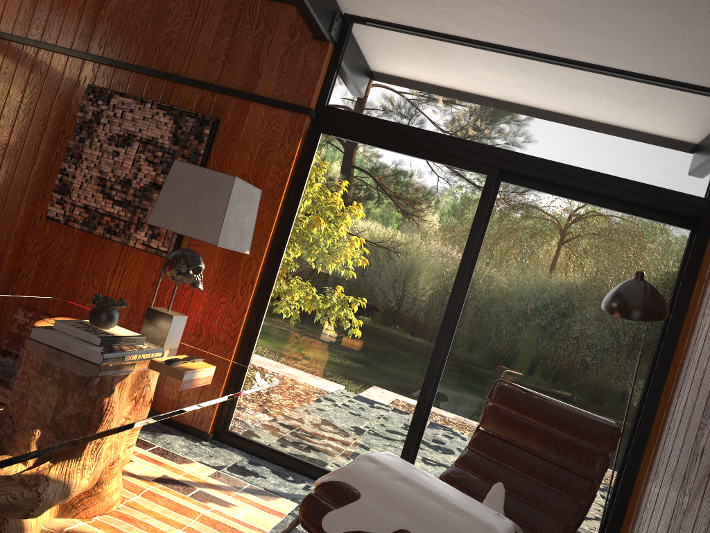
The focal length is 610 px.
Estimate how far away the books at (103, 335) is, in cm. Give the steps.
Opposite edges: (53, 325), (144, 342)
Actual span ≈ 32.0 cm
Apparent span = sqrt((144 - 53)^2 + (342 - 325)^2) = 93 px
Distance = focal length * actual span / apparent span = 610 * 32.0 / 93 = 209.9 cm
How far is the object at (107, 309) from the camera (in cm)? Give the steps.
Opposite edges: (91, 298), (126, 306)
Actual span ≈ 12.4 cm
Apparent span = sqrt((126 - 91)^2 + (306 - 298)^2) = 36 px
Distance = focal length * actual span / apparent span = 610 * 12.4 / 36 = 210.1 cm
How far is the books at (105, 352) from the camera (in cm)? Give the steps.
Opposite edges: (30, 335), (161, 357)
Actual span ≈ 46.0 cm
Apparent span = sqrt((161 - 30)^2 + (357 - 335)^2) = 133 px
Distance = focal length * actual span / apparent span = 610 * 46.0 / 133 = 211.0 cm
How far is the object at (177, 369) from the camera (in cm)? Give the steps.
Opposite edges: (150, 362), (214, 373)
Actual span ≈ 22.9 cm
Apparent span = sqrt((214 - 150)^2 + (373 - 362)^2) = 65 px
Distance = focal length * actual span / apparent span = 610 * 22.9 / 65 = 214.9 cm
